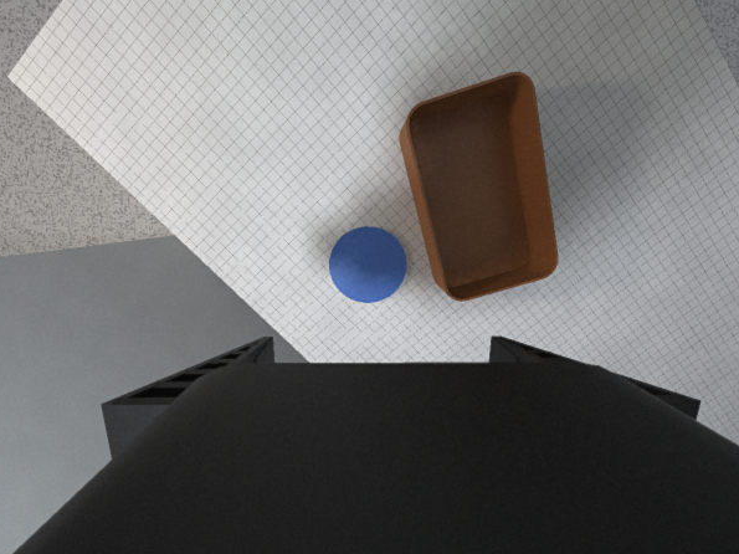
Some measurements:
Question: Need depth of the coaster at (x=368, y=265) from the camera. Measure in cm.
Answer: 35.2cm

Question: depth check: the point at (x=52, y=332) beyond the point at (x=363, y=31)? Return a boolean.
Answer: True

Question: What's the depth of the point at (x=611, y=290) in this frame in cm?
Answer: 37.7cm

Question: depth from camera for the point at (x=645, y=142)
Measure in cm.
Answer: 33.5cm

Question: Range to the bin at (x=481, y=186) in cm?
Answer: 33.6cm

